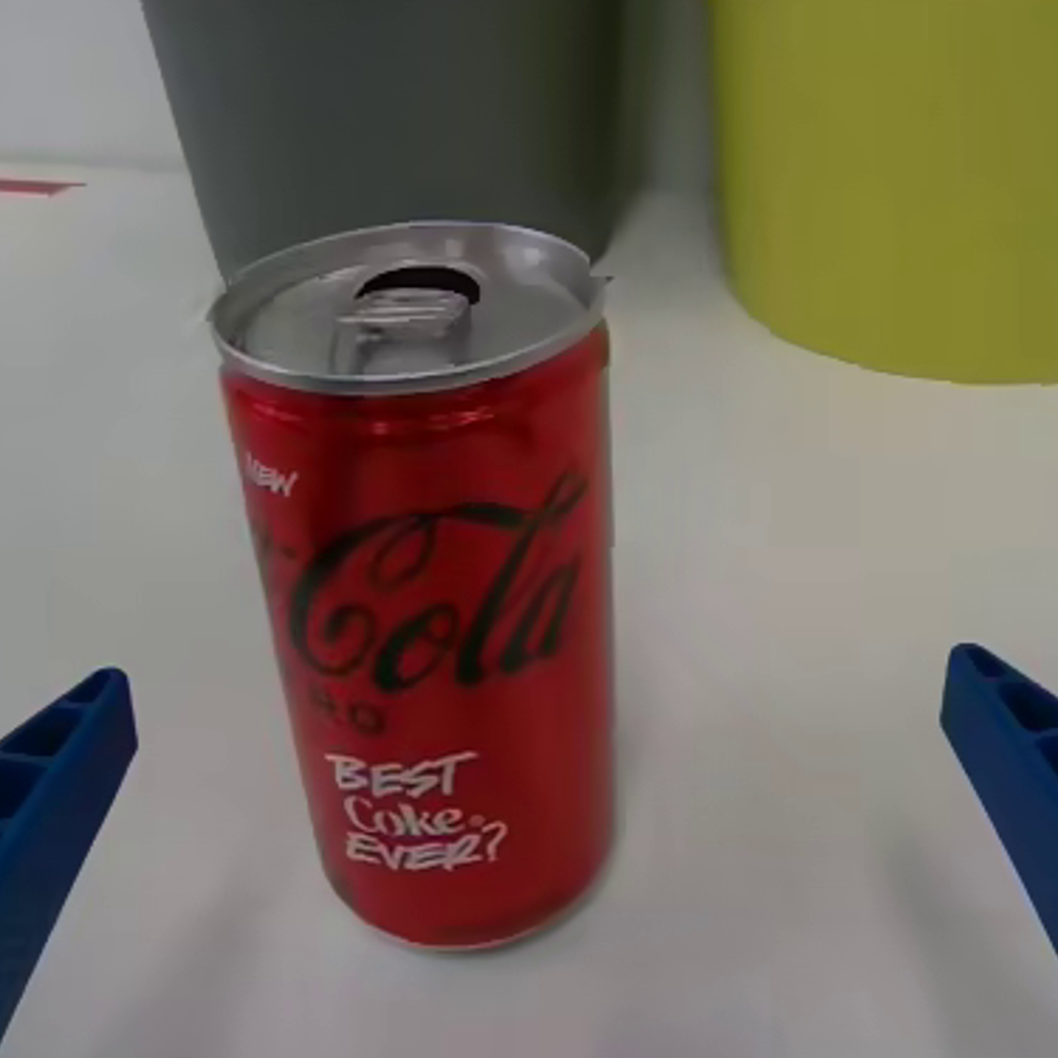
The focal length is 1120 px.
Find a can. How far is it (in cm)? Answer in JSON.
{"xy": [424, 469], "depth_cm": 12.6}
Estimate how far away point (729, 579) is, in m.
0.25
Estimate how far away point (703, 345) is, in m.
0.36
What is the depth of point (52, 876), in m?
0.12
